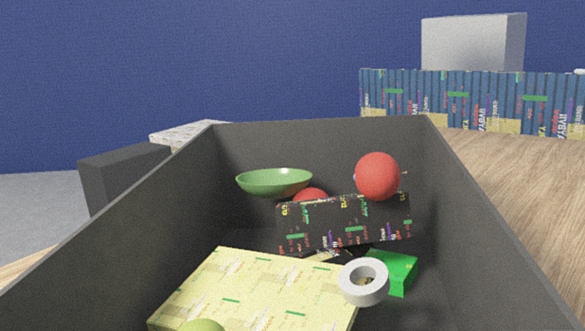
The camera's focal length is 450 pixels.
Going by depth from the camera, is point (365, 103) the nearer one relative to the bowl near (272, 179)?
no

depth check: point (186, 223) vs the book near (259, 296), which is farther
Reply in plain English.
Point (186, 223), by depth.

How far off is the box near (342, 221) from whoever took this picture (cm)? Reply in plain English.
I'd say 64.1 cm.

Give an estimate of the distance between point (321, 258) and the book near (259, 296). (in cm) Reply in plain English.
They're about 12.3 cm apart.

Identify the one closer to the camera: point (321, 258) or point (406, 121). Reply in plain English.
That's point (321, 258).

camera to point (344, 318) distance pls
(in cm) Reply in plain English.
Its depth is about 49.0 cm.

